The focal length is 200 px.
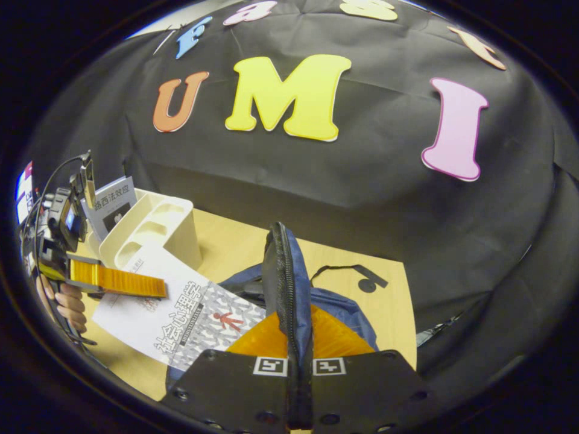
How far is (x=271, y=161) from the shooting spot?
54.1 centimetres

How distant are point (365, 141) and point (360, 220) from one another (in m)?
0.252

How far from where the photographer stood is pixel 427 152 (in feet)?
1.136

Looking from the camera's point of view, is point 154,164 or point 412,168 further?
point 154,164

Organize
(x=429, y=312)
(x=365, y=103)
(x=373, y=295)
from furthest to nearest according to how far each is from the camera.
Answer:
(x=429, y=312), (x=373, y=295), (x=365, y=103)

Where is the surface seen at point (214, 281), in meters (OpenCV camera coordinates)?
(-0.198, 0.187, 0.450)

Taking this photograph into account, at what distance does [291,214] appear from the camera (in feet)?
1.967

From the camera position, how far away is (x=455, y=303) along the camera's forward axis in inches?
17.58

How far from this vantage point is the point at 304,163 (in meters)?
0.508

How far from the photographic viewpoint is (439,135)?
31.0cm

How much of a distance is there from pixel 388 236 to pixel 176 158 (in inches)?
33.20

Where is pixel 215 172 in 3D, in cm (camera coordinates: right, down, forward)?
(-26.1, -17.6, 62.4)

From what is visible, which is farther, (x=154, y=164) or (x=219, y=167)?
(x=154, y=164)

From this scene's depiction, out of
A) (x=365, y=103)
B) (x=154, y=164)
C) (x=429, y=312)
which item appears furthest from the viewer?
(x=154, y=164)

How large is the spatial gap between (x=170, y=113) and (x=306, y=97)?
1.884 feet

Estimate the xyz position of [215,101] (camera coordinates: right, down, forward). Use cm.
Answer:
(-26.0, -44.7, 51.1)

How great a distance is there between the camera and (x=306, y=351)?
0.245 feet

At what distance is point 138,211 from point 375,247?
29.18 inches

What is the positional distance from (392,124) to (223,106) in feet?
1.685

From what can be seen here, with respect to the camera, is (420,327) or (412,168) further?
(420,327)

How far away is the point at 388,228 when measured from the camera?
506 millimetres

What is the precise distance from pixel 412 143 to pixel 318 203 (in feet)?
1.039

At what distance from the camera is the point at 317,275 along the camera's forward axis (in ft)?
1.682
